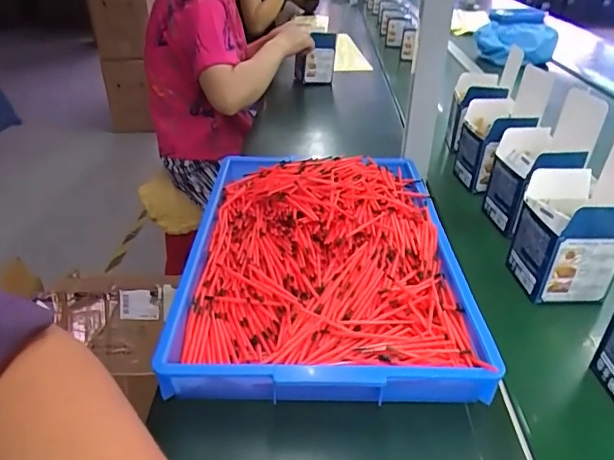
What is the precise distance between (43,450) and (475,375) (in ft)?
1.00

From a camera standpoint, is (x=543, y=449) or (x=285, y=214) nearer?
(x=543, y=449)

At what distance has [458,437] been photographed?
39.3cm

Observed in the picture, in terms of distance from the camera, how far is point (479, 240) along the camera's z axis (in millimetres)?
735

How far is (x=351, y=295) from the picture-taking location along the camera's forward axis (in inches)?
19.34

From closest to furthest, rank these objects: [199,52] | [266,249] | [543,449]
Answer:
1. [543,449]
2. [266,249]
3. [199,52]

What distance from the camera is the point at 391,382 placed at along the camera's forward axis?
1.289 ft

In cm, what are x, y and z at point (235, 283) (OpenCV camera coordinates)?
(-7.5, 5.6, 50.8)

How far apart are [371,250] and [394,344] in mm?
128

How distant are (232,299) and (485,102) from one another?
55.2cm

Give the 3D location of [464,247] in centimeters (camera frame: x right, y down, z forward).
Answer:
(25.0, 2.7, 76.5)

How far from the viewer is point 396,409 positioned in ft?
1.35

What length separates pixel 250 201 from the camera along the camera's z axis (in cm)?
63.1

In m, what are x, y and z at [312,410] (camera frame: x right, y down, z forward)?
(0.005, 0.154, 0.411)

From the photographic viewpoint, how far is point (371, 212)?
58.8 cm

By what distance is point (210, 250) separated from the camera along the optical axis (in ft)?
1.81

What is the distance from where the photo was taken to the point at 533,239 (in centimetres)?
54.3

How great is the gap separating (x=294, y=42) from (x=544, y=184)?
72.0 cm

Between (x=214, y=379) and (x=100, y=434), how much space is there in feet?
0.41

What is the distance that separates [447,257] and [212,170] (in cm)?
80.4

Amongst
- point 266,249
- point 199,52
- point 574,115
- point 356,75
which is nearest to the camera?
point 266,249

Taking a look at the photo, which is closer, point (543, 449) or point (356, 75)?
point (543, 449)

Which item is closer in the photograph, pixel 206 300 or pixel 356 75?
pixel 206 300
